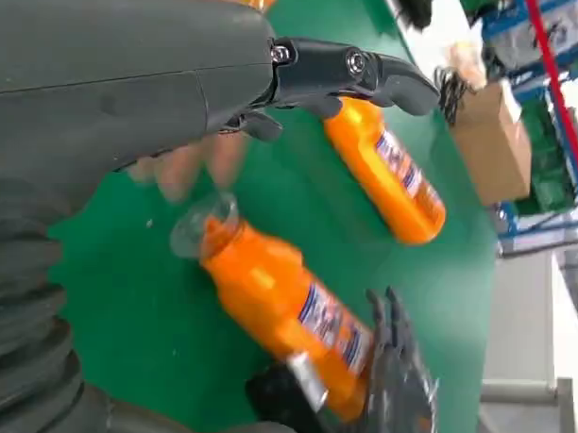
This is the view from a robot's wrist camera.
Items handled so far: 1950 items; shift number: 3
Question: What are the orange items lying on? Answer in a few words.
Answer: A green tabletop

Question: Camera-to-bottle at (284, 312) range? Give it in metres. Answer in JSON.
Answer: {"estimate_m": 0.354}

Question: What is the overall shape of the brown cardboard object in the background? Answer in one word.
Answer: Boxy

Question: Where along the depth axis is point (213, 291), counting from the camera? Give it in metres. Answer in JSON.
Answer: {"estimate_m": 0.390}

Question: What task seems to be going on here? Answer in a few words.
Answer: Handling bottles

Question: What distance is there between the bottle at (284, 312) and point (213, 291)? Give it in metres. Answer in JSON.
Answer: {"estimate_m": 0.077}

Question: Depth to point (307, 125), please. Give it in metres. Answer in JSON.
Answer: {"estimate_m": 0.548}

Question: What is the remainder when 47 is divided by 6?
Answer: The remainder is 5.

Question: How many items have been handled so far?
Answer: So far, 1950 items have been handled.

